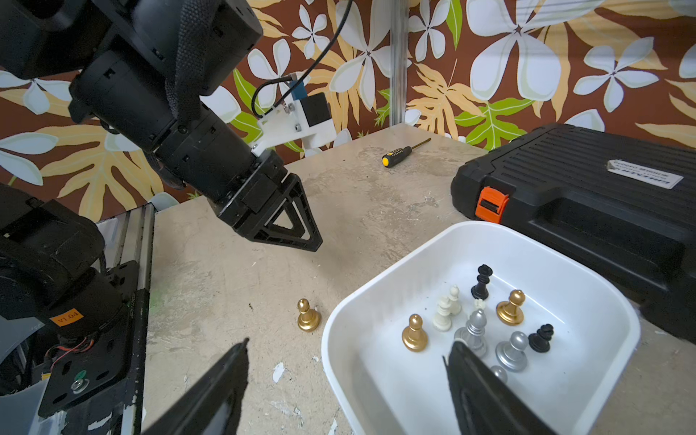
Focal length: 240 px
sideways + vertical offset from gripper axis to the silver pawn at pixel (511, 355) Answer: To line the gripper up with the silver pawn at pixel (511, 355) in its own frame, it should move 15.3 cm to the right and 12.3 cm down.
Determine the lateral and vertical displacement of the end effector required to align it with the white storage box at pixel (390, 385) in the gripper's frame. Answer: About 4.0 cm to the right and 15.0 cm down.
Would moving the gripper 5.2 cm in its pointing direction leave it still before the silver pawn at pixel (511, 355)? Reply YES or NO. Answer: YES
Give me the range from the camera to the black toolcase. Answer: 26.9 cm or so.
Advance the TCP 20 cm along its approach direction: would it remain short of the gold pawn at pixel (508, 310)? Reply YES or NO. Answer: NO
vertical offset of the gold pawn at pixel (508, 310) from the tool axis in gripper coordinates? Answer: For the arm to point straight at the gold pawn at pixel (508, 310), its up/down shift in the gripper's own frame is 11.2 cm down.
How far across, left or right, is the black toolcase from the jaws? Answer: It comes to 30.0 cm to the right.
